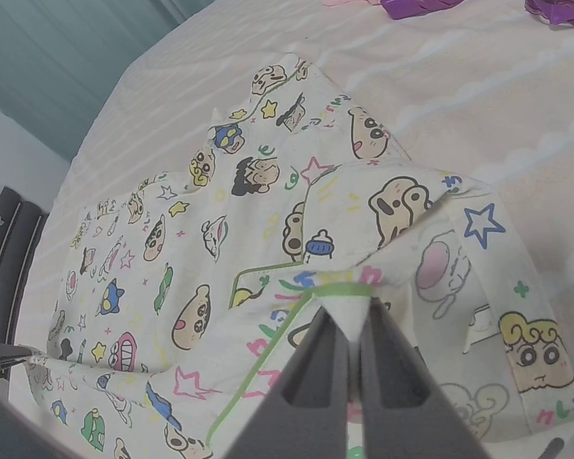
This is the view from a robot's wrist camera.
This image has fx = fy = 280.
Query: Which is farther away in this picture, the surface at [281, 99] or the surface at [279, 194]?
Result: Looks like the surface at [281, 99].
Query: Given the surface at [519, 108] and the surface at [99, 64], return the one farther from the camera.
Result: It would be the surface at [99, 64].
Query: Please tell me whether the surface at [225, 142] or the surface at [279, 52] is farther from the camera.
Result: The farther one is the surface at [279, 52].
Query: How far into the scene is the surface at [541, 15], counting from the camera?
Result: 13.8 cm from the camera.
Query: Calculate the distance from the surface at [99, 64] to the surface at [541, 15].
Result: Close to 209.9 cm.
